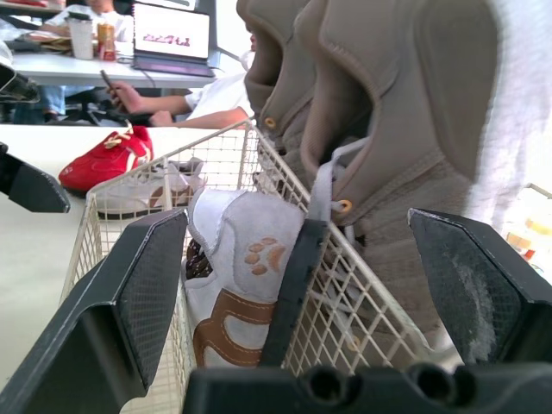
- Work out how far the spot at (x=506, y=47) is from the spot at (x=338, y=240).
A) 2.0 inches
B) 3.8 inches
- B) 3.8 inches
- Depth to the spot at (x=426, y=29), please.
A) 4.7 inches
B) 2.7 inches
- A) 4.7 inches
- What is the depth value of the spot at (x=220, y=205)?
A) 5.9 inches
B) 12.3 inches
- A) 5.9 inches
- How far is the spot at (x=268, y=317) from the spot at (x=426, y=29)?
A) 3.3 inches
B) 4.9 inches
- B) 4.9 inches
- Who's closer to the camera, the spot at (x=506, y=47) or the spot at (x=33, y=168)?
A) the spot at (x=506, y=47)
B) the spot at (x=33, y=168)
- A) the spot at (x=506, y=47)
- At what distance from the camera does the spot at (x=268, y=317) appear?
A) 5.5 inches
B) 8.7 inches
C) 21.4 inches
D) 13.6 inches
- A) 5.5 inches
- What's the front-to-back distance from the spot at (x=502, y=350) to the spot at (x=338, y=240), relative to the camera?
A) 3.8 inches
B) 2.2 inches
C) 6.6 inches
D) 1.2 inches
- A) 3.8 inches
